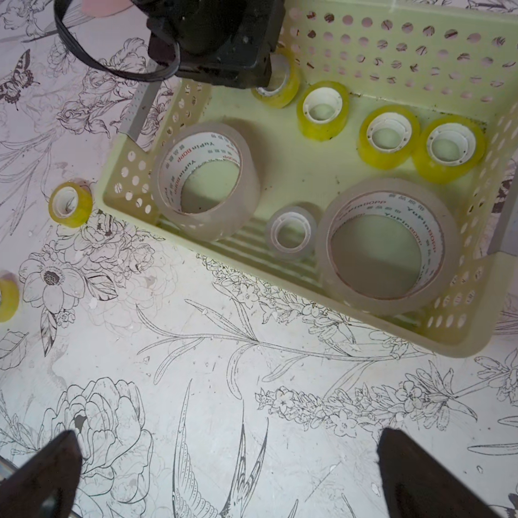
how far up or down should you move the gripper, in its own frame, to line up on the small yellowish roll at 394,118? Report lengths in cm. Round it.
Move 8 cm up.
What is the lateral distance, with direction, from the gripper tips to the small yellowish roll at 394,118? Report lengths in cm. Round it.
14 cm right or so.
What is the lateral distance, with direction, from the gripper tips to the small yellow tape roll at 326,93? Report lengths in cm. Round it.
9 cm right or so.
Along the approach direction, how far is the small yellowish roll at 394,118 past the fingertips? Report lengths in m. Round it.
About 0.24 m, forward only.
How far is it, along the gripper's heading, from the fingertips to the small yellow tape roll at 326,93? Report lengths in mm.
280 mm more.
